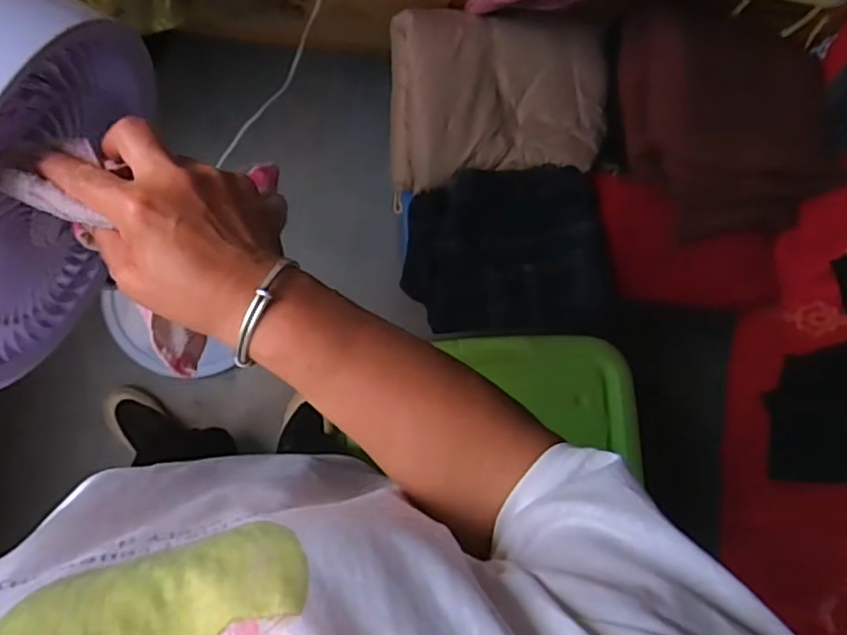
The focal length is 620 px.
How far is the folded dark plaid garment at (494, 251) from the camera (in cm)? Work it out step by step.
Edges: (401, 274), (613, 275)
Actual size ≈ 32.7 cm
Size in the image = √((613 − 401)² + (275 − 274)²) = 212 px
Depth = focal length × actual size / size in the image = 620 × 32.7 / 212 = 95.6 cm
